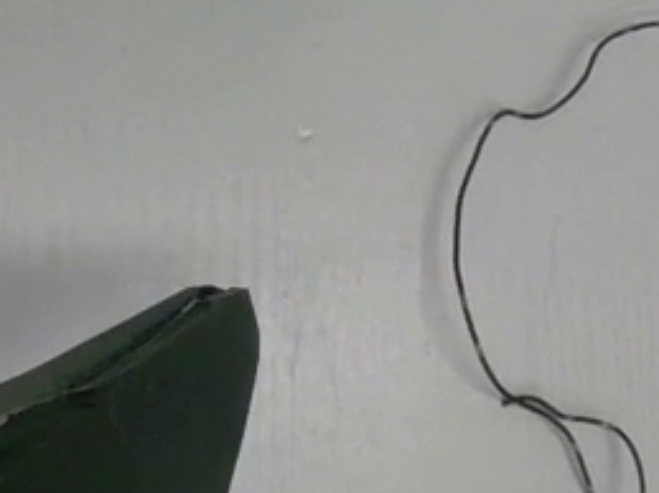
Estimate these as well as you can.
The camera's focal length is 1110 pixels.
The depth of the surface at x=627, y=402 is 11.9 in.
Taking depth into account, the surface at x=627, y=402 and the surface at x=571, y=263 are 1.7 in apart.
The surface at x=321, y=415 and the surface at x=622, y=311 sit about 3.7 in from each other.
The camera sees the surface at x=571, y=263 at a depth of 11.6 in.
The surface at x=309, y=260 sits 10.3 in from the camera.
